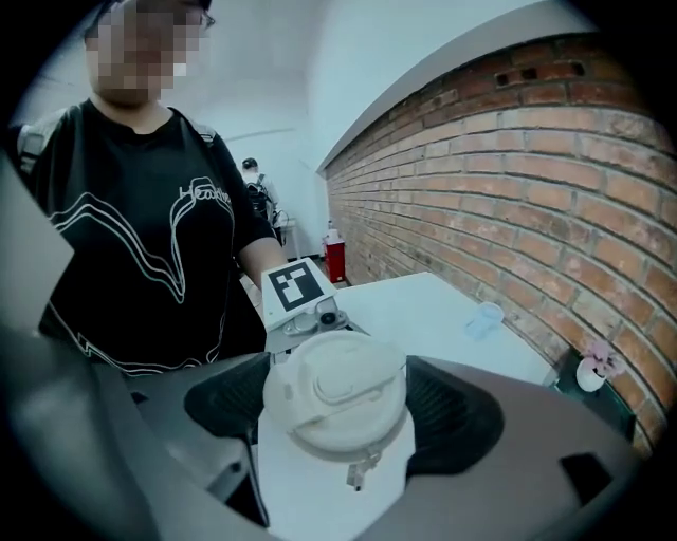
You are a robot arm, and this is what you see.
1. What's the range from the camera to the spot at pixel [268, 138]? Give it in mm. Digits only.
1725
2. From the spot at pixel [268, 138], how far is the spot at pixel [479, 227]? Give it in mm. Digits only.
2652
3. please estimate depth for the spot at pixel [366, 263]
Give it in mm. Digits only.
1226
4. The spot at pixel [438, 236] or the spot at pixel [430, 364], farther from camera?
spot at pixel [438, 236]
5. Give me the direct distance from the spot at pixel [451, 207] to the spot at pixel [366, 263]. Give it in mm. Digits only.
826
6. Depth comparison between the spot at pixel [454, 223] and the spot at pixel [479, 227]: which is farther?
spot at pixel [454, 223]
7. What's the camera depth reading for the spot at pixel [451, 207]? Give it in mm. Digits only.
422
